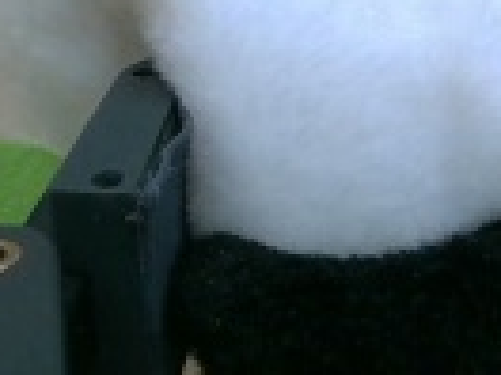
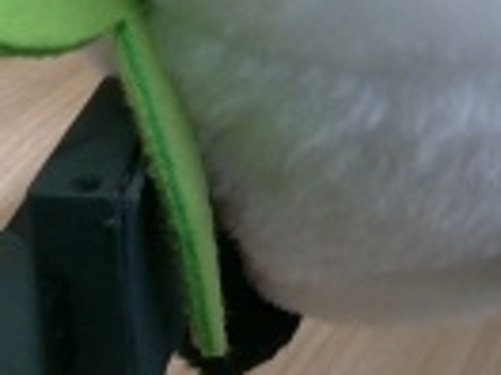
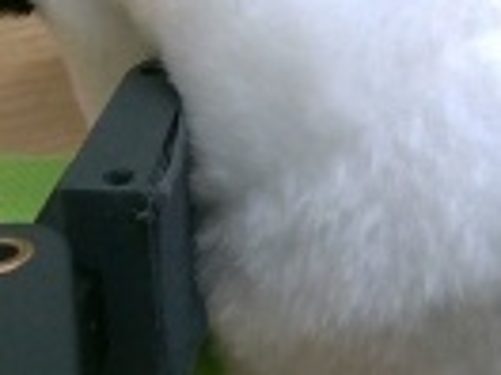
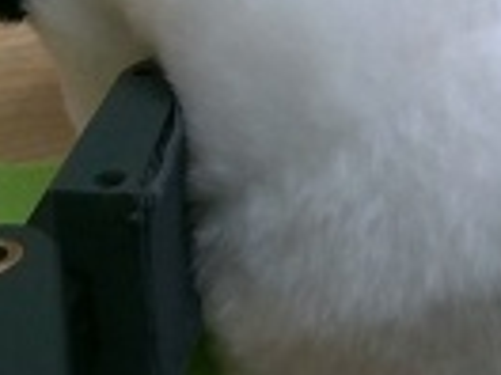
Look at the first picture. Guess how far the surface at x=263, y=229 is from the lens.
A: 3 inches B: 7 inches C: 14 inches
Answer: A
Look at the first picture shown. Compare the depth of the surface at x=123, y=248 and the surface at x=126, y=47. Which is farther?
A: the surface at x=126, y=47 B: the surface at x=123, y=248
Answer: A
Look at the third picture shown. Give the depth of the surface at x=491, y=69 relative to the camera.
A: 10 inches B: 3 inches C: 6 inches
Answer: B
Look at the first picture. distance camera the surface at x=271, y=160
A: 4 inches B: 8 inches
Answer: A
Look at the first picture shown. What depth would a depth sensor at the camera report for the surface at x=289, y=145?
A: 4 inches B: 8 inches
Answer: A
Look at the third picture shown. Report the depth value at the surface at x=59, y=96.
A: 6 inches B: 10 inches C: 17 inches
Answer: A
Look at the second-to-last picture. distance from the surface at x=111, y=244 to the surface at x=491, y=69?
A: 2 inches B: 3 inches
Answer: A
